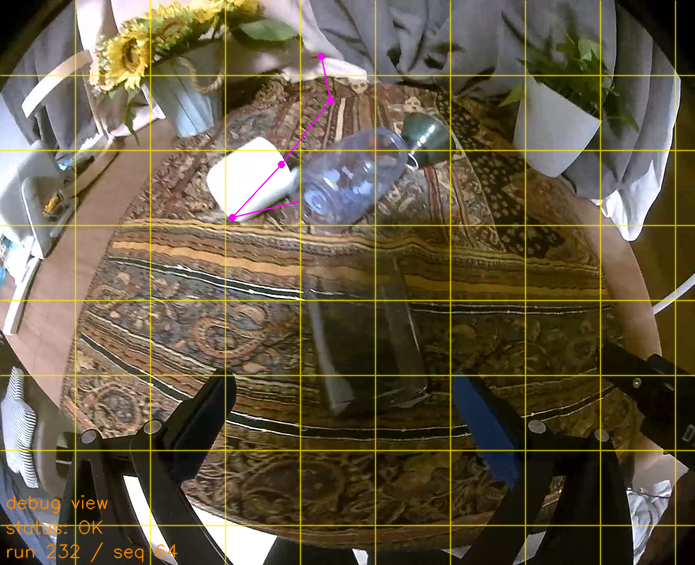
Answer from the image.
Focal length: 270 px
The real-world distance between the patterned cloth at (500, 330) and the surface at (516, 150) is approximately 0.348 m.
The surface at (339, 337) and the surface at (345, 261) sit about 0.067 m from each other.
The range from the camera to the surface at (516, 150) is 0.337 m.
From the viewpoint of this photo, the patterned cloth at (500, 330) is 0.201 m away.
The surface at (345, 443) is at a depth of 0.161 m.
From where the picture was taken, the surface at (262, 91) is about 0.413 m away.
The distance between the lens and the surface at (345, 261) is 0.227 m.
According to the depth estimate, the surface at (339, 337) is 0.197 m from the camera.
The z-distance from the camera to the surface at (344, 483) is 0.147 m.
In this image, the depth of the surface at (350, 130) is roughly 0.337 m.
